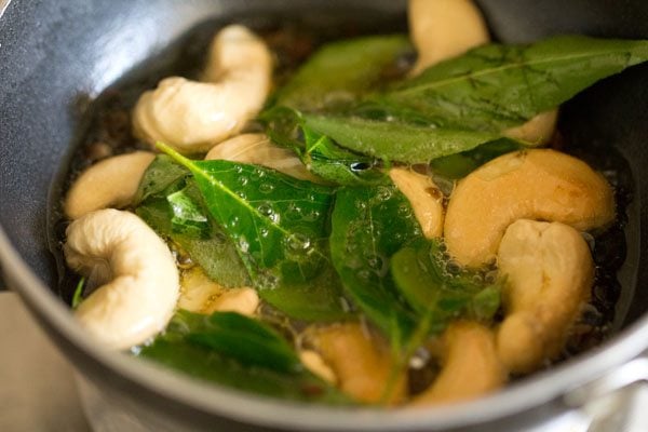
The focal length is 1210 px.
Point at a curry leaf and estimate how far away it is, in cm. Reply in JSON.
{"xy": [238, 358], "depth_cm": 17.3}
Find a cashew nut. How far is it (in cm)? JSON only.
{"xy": [522, 199], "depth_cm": 19.5}
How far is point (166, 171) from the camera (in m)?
0.200
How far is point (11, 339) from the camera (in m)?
0.217
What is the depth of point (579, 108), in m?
0.220
